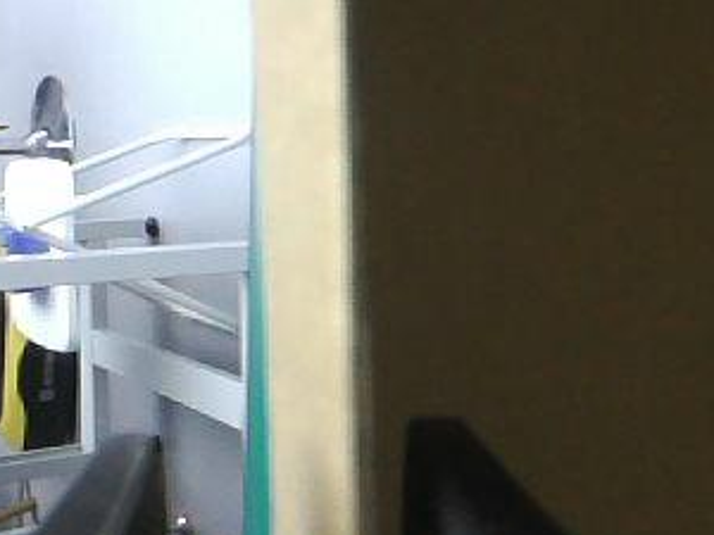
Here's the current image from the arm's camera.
Distance of the point at (696, 96) from the lens? Round it.
~16 centimeters
Distance of the point at (115, 155) from the lens? Round it.
~287 centimeters
Distance of the point at (213, 500) from the lens? Round it.
~280 centimeters
Distance of the point at (515, 502) from the lens? Round it.
~10 centimeters
Distance of the point at (693, 5) from the lens? Round it.
~16 centimeters
